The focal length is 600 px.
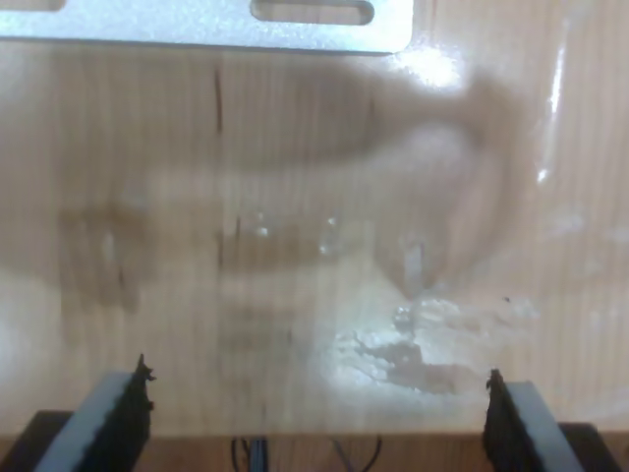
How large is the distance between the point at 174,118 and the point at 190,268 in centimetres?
4.5

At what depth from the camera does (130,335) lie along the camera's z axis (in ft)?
0.617

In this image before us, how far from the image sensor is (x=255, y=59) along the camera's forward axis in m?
0.170

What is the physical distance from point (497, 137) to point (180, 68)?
9.5cm

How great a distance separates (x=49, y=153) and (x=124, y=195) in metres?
0.023

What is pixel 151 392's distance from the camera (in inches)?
7.60

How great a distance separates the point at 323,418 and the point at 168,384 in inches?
2.05

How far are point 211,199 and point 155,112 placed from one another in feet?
0.096

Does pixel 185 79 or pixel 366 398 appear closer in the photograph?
pixel 185 79

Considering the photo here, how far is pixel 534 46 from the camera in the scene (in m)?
0.174

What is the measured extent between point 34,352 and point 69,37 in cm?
9.5

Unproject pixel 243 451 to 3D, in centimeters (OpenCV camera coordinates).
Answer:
(-2.6, 7.3, 20.2)

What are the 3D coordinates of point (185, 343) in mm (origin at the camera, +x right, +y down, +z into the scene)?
(-43, 35, 190)

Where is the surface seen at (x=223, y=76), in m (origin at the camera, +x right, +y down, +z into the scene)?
(-0.028, -0.045, 0.170)

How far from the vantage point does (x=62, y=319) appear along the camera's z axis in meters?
0.185

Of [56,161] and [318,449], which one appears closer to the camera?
[56,161]

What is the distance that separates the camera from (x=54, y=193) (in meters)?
0.175

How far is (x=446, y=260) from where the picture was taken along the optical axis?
19.0 cm

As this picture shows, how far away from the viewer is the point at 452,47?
173 mm

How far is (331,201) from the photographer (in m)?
0.182
